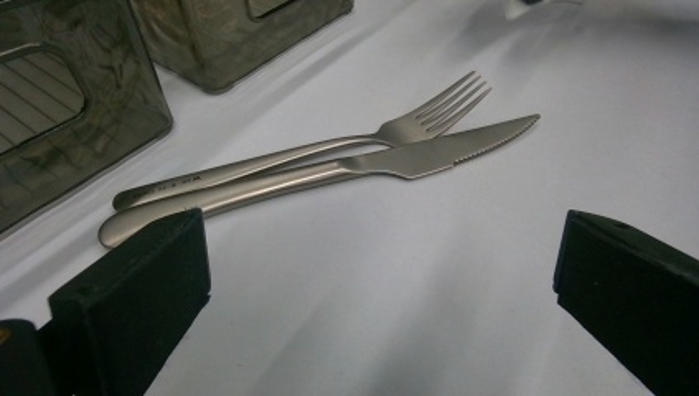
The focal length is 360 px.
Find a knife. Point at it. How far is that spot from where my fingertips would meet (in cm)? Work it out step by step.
Where the fingertips would meet: at (382, 218), depth ≈ 11.2 cm
Knife: at (411, 160), depth ≈ 18.2 cm
Ahead = object depth − fingertip depth = 18.2 − 11.2 = 7.0 cm
Right of the fingertips ≈ 2.2 cm
Down from the fingertips ≈ -2.5 cm
Total distance = √(ahead² + right² + down²) = √(7.0² + 2.2² + (-2.5)²) = 7.8 cm
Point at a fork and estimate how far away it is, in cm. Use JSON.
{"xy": [427, 121], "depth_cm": 20.7}
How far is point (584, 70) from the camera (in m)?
0.25
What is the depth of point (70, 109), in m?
0.14
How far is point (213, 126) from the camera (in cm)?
19.3
